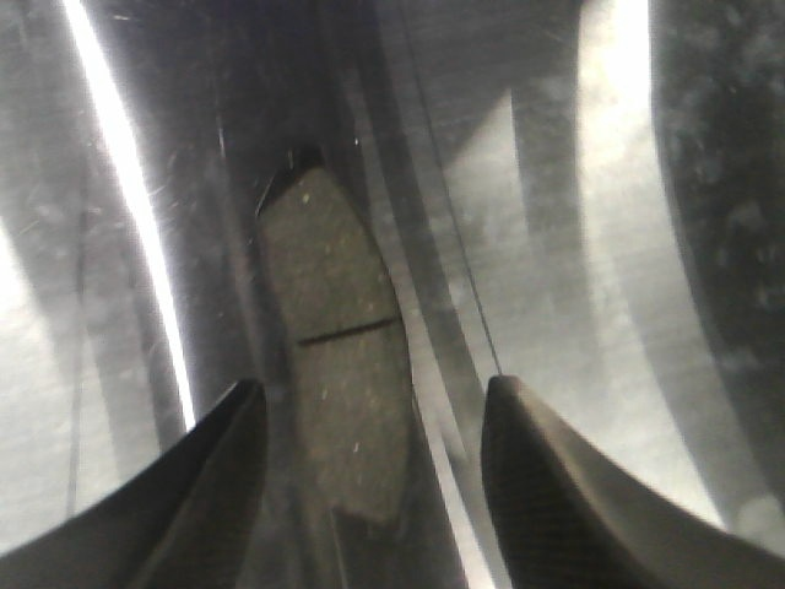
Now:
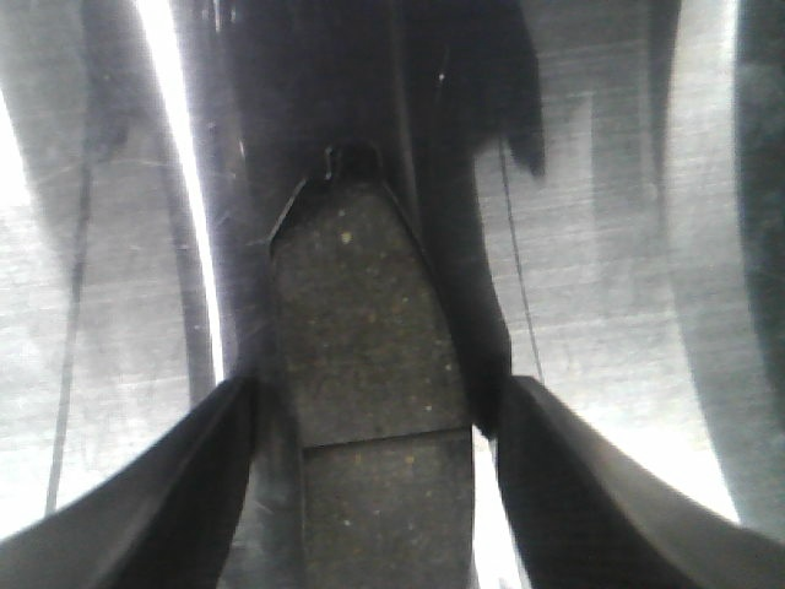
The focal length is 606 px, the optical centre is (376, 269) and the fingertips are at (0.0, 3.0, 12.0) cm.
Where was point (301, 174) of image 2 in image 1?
[273, 169]
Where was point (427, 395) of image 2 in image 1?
[369, 298]
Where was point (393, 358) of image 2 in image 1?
[344, 275]
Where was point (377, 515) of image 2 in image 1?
[344, 386]
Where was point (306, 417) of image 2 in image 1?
[290, 321]
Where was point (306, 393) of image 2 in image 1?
[289, 304]
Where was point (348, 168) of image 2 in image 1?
[304, 160]
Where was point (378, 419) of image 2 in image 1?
[339, 317]
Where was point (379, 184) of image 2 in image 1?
[324, 166]
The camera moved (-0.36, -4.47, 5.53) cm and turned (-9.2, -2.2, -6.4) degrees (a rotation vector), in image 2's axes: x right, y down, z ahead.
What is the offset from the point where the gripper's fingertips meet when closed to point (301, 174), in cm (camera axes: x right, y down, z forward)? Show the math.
Match in image 1: (273, 169)
Lens distortion: small
Without the rotation = (273, 169) rotated by (9.2, 2.2, 6.4) degrees = (311, 56)
Disparity in y = 56 - 174 = -118 px
Pixels from centre = 56 - 269 = -213 px
Depth = (focal length * move down - pixels from centre * move ahead) / disparity = (606 * (-4.47) - (-213) * 5.53) / (-118) = (-2708.82 - (-1177.89)) / (-118) = -1530.93 / (-118) = 13.0 cm
Right of the camera = (x - centre x) * depth / focal length = (301 - 376) * 13.0 / 606 = -1.6 cm
Down from the camera = (y - centre y) * depth / focal length = (174 - 269) * 13.0 / 606 = -2.0 cm
From the fingertips = (right, down, depth) - fingertips = (-1.6, -2.0, 13.0) - (0.0, 3.0, 12.0) = (-1.6, -5.0, 1.0) cm
Between the fingers? no
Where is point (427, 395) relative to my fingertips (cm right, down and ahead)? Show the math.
Match in image 1: (369, 298)
Lens distortion: small
Without the rotation = (369, 298) rotated by (9.2, 2.2, 6.4) degrees = (395, 201)
Disparity in y = 201 - 395 = -194 px
Pixels from centre = 201 - 269 = -68 px
Depth = (focal length * move down - pixels from centre * move ahead) / disparity = (606 * (-4.47) - (-68) * 5.53) / (-194) = (-2708.82 - (-376.04)) / (-194) = -2332.78 / (-194) = 12.0 cm
Right of the camera = (x - centre x) * depth / focal length = (427 - 376) * 12.0 / 606 = 1.0 cm
Down from the camera = (y - centre y) * depth / focal length = (395 - 269) * 12.0 / 606 = 2.5 cm
From the fingertips = (right, down, depth) - fingertips = (1.0, 2.5, 12.0) - (0.0, 3.0, 12.0) = (1.0, -0.5, 0.0) cm
Between the fingers? yes
